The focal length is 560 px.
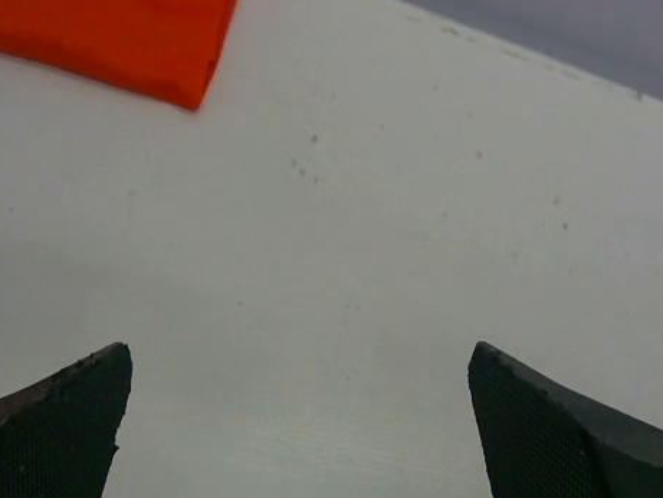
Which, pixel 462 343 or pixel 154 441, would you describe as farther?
pixel 462 343

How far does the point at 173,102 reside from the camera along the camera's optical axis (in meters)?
0.485

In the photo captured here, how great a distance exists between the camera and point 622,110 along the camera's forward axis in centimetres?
63.2

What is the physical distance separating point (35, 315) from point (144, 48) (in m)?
0.236

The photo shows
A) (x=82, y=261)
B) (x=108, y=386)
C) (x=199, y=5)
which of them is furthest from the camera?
(x=199, y=5)

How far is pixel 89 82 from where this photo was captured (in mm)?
477

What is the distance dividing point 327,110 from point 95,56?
0.658 feet

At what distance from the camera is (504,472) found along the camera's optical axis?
0.399 ft

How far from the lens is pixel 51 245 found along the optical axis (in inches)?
16.28

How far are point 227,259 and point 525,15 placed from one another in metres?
0.424

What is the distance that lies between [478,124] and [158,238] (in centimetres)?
33.0

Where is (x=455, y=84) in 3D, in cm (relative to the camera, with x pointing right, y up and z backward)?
(12.5, 16.6, -58.3)

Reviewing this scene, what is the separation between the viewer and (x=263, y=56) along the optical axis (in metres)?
0.535

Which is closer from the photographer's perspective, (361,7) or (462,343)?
(462,343)

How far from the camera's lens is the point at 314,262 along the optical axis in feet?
1.518

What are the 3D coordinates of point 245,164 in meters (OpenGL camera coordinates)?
(-0.074, 0.071, -0.484)

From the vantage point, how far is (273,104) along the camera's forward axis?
516 mm

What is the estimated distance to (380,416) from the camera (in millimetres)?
424

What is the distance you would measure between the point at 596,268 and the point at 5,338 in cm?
50.5

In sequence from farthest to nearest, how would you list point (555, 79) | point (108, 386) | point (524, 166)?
point (555, 79) → point (524, 166) → point (108, 386)

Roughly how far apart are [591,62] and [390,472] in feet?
1.671

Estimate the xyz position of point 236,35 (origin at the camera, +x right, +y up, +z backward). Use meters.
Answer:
(-0.089, 0.198, -0.536)

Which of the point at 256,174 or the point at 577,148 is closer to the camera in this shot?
the point at 256,174
